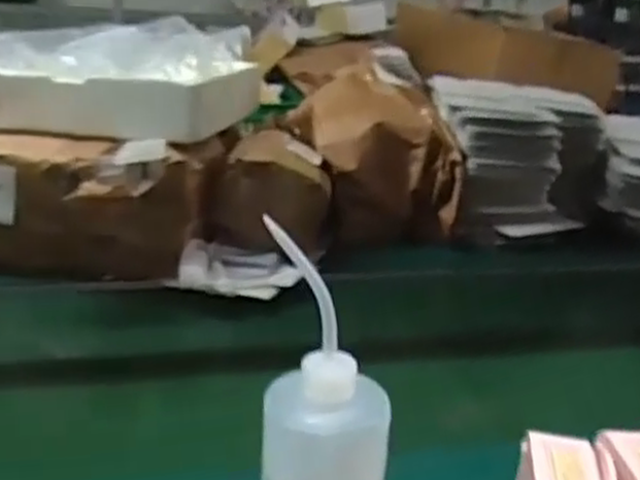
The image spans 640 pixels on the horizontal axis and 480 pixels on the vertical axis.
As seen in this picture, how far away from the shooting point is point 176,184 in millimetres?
947

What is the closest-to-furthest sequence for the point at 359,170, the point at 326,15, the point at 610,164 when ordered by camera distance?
the point at 359,170 → the point at 610,164 → the point at 326,15

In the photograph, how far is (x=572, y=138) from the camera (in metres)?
1.19

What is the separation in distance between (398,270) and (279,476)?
2.165ft

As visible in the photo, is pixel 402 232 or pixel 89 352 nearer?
pixel 89 352

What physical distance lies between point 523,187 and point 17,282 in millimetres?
671

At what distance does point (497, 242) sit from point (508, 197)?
66 millimetres

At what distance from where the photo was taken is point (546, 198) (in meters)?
1.17

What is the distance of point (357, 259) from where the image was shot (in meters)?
1.09

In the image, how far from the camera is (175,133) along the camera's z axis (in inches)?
39.53

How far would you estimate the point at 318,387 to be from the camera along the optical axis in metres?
0.48

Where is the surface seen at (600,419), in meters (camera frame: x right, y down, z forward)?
(0.336, 0.216, 0.973)

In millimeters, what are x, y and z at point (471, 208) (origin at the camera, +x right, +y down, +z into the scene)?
(211, -44, 1135)

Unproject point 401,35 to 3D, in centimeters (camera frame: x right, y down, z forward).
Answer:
(21.2, -53.2, 213.1)

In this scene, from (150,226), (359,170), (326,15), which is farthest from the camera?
(326,15)

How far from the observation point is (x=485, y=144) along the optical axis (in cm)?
113.6

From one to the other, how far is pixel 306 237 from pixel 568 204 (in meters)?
0.43

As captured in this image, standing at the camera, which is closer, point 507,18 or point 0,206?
point 0,206

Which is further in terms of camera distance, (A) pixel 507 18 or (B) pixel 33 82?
(A) pixel 507 18

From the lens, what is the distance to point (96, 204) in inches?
36.60

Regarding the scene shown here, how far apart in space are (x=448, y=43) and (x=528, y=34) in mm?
203

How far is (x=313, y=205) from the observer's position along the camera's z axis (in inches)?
40.47

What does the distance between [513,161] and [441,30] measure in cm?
101.9
